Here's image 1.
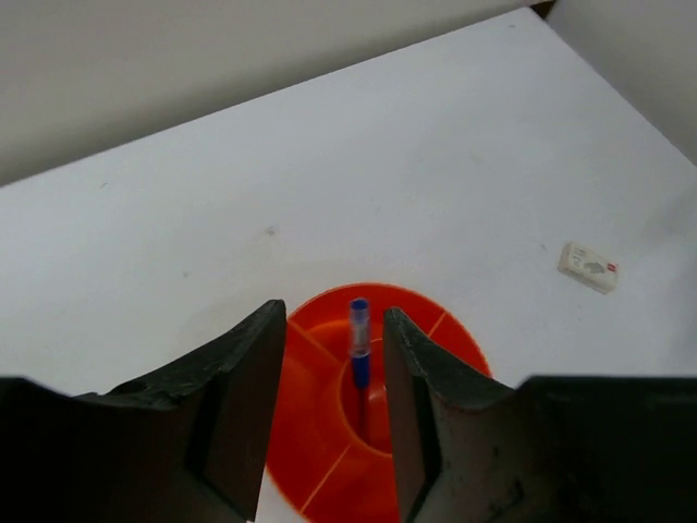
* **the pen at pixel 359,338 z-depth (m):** 0.221
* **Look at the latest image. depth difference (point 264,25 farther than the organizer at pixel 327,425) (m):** 0.160
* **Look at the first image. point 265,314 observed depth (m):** 0.130
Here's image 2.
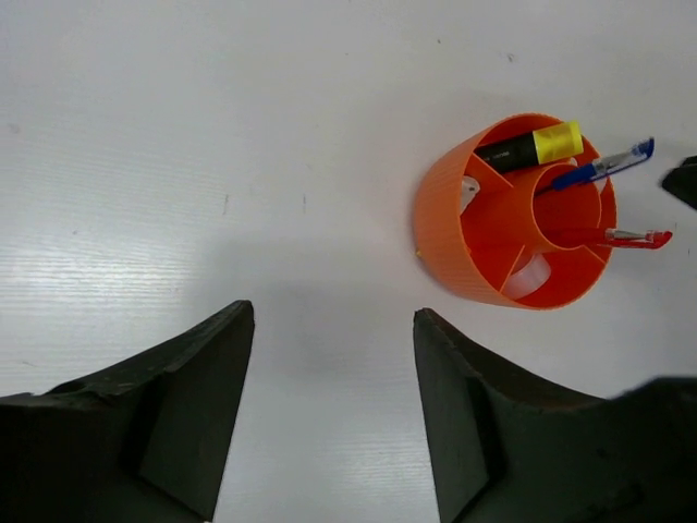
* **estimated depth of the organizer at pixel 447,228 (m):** 0.319
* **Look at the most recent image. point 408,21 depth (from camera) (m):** 0.396
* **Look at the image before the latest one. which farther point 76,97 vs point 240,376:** point 76,97
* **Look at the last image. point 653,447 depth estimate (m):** 0.035
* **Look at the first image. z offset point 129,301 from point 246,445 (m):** 0.236
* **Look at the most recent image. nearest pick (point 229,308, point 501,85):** point 229,308
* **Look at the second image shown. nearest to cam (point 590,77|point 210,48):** point 210,48
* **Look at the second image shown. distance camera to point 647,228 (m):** 0.477
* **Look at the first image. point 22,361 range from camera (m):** 0.301
